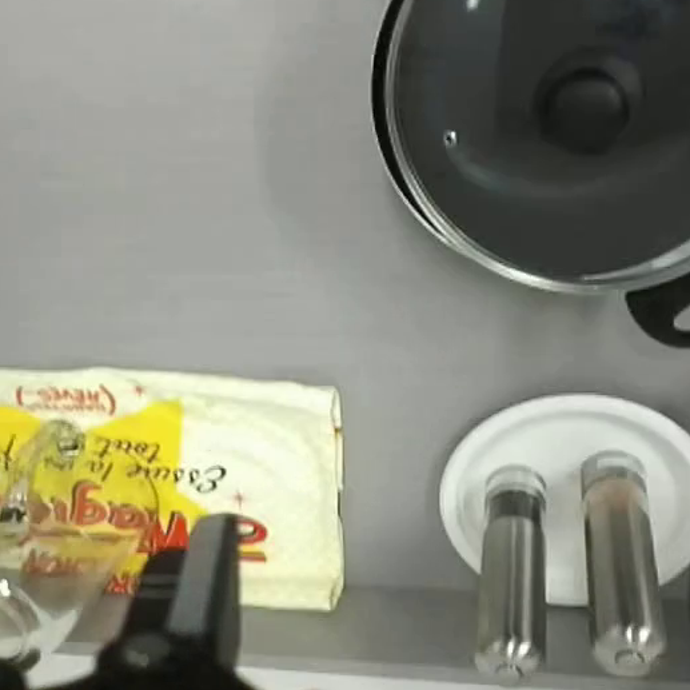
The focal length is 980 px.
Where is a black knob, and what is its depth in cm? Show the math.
Position in the image: (587, 103)
Endpoints: (544, 89), (623, 129)
Span in pixels = sqrt((623 - 544)^2 + (129 - 89)^2) = 89 px
Actual span: about 4.9 cm
Distance from the camera = focal length * actual span / span in pixels = 980 * 4.9 / 89 = 54.0 cm
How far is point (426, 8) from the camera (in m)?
0.57
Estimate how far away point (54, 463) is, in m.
0.96
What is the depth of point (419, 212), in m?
0.65
